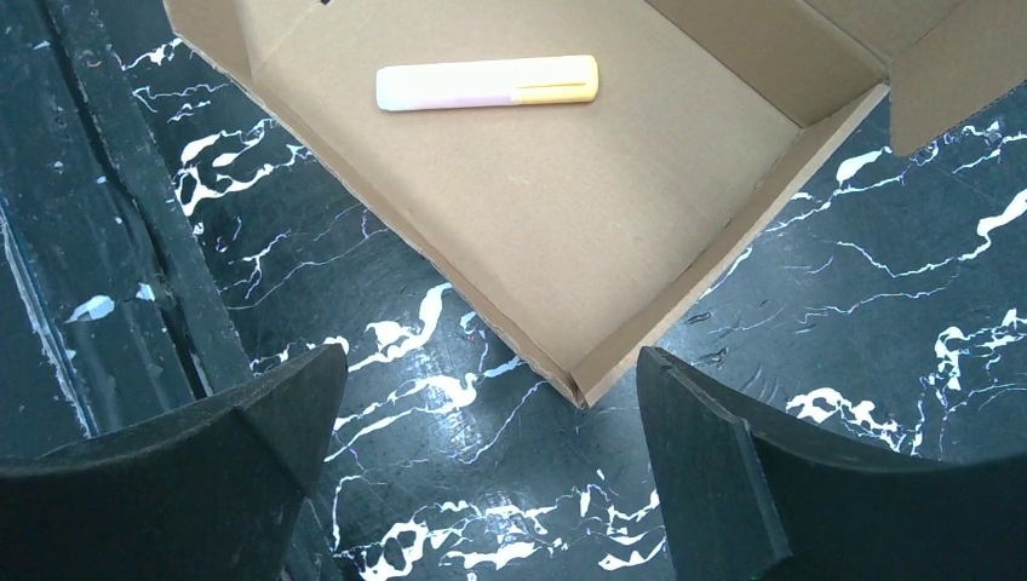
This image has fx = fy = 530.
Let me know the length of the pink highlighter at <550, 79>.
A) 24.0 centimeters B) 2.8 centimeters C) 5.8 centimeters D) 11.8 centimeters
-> D
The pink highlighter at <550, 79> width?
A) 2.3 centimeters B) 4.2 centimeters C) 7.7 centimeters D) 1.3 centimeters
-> A
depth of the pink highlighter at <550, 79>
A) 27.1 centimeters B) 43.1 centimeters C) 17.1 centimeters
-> A
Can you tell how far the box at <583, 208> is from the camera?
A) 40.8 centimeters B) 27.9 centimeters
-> B
